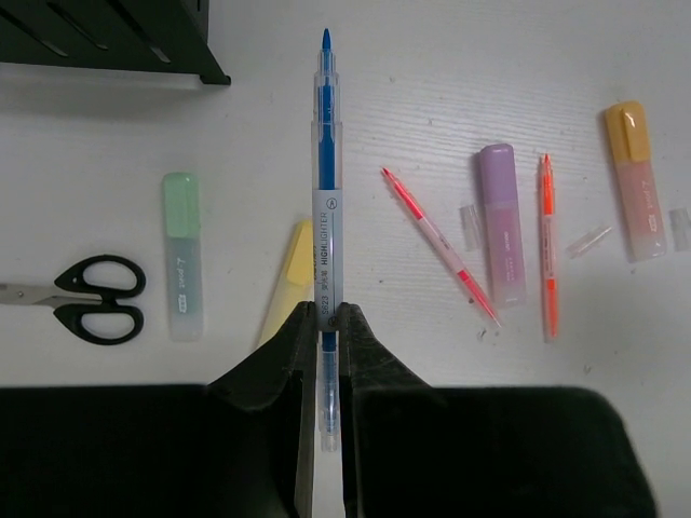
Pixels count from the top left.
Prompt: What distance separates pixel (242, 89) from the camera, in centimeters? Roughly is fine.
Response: Maybe 30 cm.

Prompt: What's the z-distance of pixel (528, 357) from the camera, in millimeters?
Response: Roughly 323 mm.

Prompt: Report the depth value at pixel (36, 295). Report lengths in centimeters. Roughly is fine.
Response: It's roughly 30 cm from the lens.

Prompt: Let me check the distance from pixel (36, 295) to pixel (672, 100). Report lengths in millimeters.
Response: Just about 490 mm.

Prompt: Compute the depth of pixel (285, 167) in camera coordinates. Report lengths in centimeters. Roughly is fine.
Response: Its depth is about 30 cm.

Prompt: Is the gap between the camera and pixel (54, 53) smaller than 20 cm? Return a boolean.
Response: False

